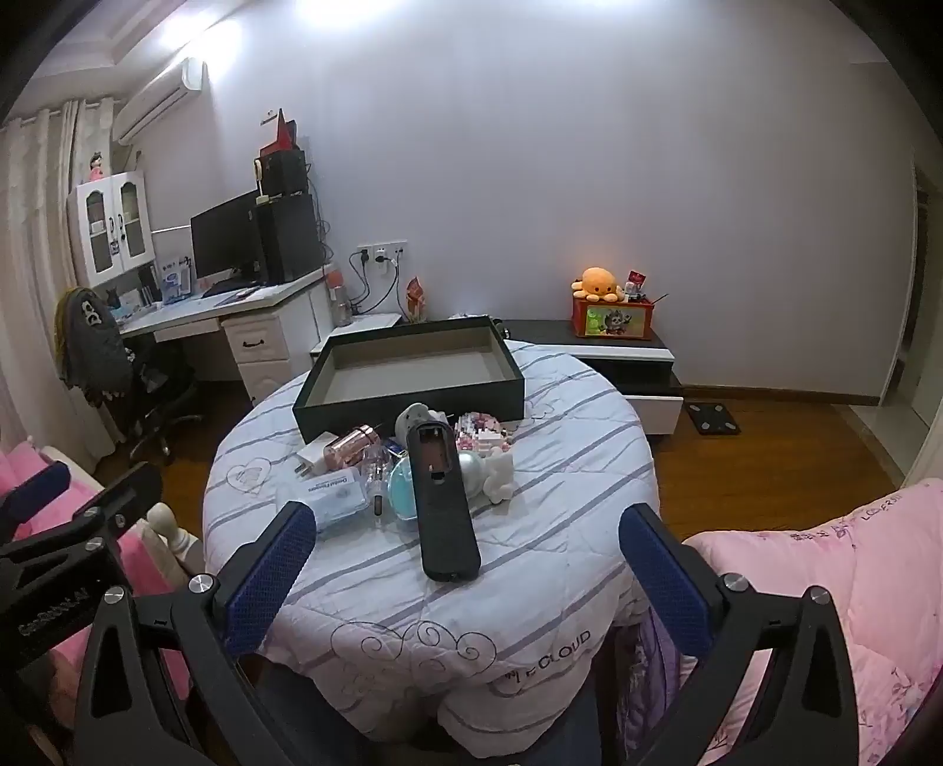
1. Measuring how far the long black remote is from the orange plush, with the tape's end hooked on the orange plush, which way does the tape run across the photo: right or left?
left
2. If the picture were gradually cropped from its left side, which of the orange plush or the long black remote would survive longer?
the orange plush
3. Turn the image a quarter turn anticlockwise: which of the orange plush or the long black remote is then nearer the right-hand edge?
the long black remote
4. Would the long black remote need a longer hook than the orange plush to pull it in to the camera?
no
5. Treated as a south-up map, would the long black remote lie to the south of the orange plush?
no
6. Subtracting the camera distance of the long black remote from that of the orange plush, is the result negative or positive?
positive
